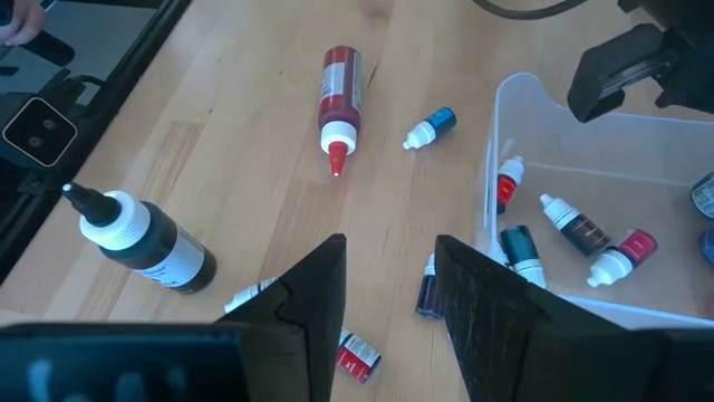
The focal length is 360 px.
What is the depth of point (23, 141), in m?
0.271
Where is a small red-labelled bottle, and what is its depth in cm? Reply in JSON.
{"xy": [340, 93], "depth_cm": 28.6}
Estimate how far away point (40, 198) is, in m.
0.286
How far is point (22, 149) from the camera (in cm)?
27.1
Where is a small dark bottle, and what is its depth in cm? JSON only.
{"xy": [427, 302], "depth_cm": 22.3}
